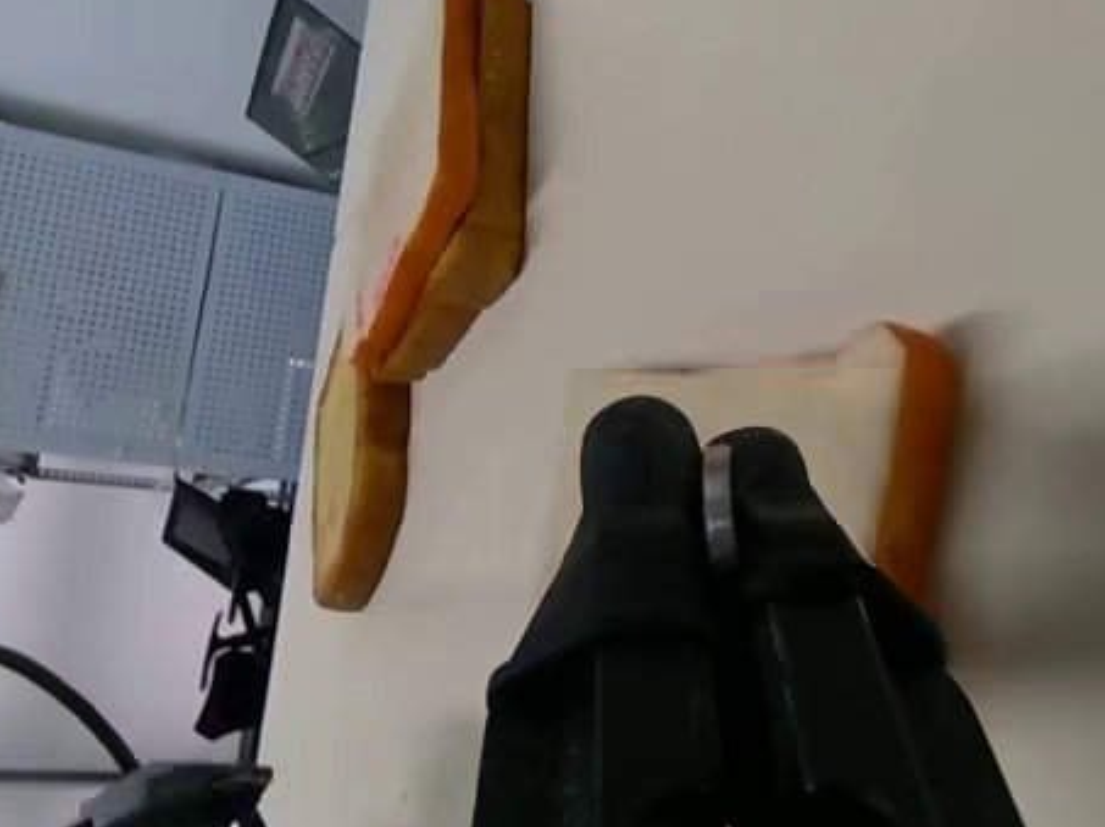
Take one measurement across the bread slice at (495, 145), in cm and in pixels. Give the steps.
Real size ≈ 12.9 cm
Endpoints: (436, 367), (531, 11)
Apparent size = sqrt((531 - 436)^2 + (367 - 11)^2) = 368 px
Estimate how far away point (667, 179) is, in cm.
21.3
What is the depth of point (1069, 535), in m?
0.106
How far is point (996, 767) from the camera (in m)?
0.063
